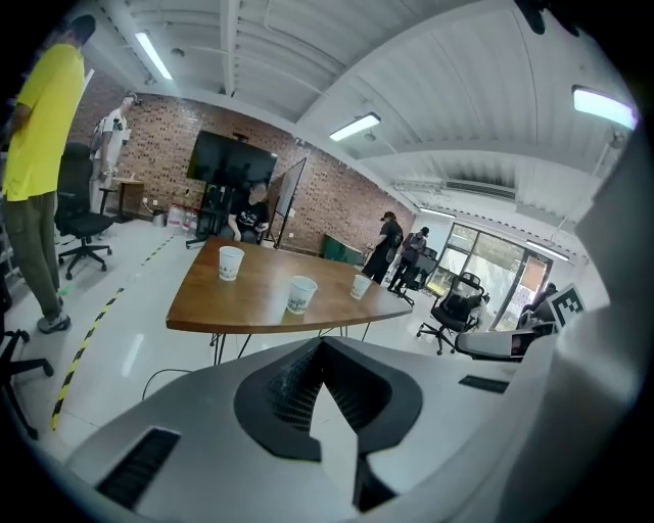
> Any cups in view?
Yes
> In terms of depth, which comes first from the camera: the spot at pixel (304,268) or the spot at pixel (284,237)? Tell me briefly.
The spot at pixel (304,268), it seems.
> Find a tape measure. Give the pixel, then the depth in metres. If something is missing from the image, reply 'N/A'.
N/A
